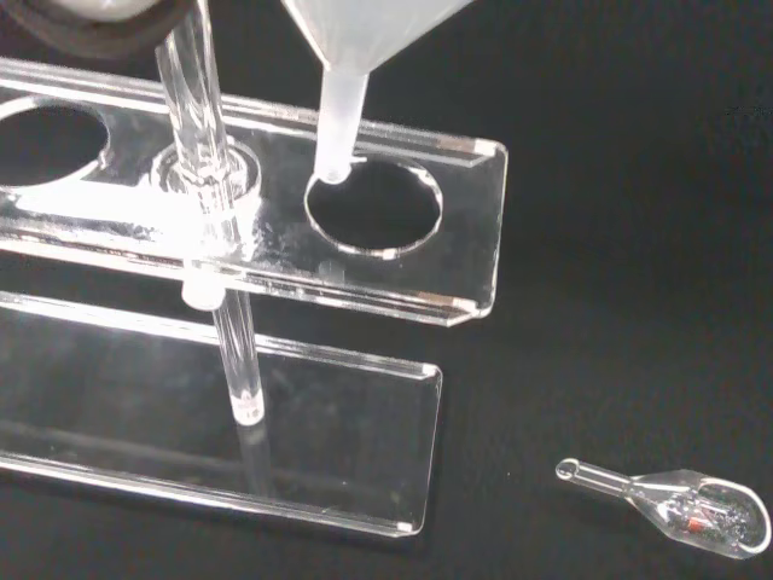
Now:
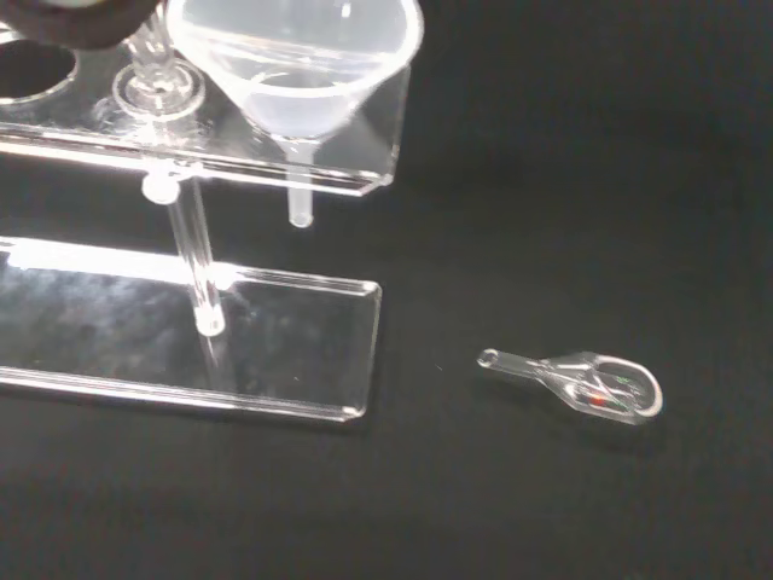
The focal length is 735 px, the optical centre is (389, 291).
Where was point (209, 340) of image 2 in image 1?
[246, 430]
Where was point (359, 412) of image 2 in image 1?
[416, 530]
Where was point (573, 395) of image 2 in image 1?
[666, 519]
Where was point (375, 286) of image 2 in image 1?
[435, 370]
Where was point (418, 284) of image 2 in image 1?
[484, 368]
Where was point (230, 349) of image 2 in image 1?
[269, 442]
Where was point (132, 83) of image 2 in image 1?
[174, 170]
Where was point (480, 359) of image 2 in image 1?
[558, 469]
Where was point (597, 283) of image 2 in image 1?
[691, 375]
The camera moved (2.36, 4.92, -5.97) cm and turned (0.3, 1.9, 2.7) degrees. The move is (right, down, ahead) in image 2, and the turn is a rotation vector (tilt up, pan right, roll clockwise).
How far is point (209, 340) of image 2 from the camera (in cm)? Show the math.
Same point in image 1: (246, 430)
Lens distortion: small
Without the rotation = (246, 430) rotated by (-0.3, -1.9, -2.7) degrees = (227, 442)
Parallax in y = 442 - 340 = 102 px
Pixels from centre = 442 - 291 = 151 px
Depth = (focal length * move down - pixels from centre * move ahead) / parallax = (735 * 4.92 - 151 * (-5.97)) / 102 = (3616.2 - (-901.47)) / 102 = 4517.67 / 102 = 44.3 cm
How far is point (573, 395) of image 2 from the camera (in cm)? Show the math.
Same point in image 1: (666, 519)
Lens distortion: small
Without the rotation = (666, 519) rotated by (-0.3, -1.9, -2.7) degrees = (649, 508)
Parallax in y = 508 - 395 = 113 px
Pixels from centre = 508 - 291 = 217 px
Depth = (focal length * move down - pixels from centre * move ahead) / parallax = (735 * 4.92 - 217 * (-5.97)) / 113 = (3616.2 - (-1295.49)) / 113 = 4911.69 / 113 = 43.5 cm
